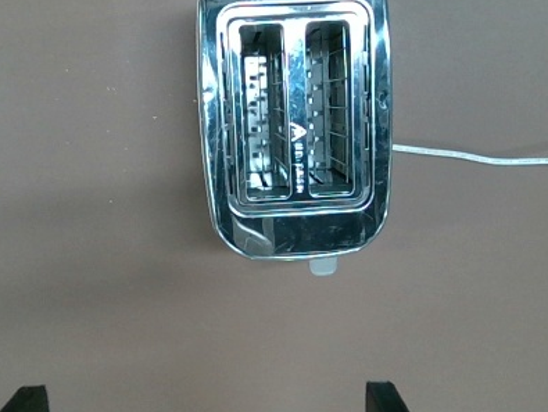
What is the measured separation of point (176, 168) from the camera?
1.999ft

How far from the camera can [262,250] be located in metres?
0.45

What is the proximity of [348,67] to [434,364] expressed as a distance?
1.376 feet

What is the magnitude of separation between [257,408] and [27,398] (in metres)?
0.57

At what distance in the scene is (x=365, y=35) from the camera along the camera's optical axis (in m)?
0.42

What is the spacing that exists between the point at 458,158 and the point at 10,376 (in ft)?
1.96

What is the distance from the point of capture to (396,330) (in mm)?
669

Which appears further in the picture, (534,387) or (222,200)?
(534,387)

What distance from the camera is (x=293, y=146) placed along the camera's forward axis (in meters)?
0.43

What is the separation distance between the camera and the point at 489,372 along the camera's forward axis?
2.264ft

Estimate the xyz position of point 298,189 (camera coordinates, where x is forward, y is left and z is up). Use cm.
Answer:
(44.4, -2.0, 1.4)

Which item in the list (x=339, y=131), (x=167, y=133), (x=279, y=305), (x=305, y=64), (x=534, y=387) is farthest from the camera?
(x=534, y=387)

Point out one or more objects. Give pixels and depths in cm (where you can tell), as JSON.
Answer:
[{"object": "white cord", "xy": [532, 161]}, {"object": "toaster", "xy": [294, 140], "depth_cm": 43.4}]

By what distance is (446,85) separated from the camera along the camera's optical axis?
615mm

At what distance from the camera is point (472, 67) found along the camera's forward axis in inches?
24.16

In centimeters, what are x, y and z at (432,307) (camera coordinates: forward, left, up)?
(66.7, -19.2, -12.3)

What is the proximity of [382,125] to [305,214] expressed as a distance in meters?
0.10

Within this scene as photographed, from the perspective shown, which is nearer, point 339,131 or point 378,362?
point 339,131
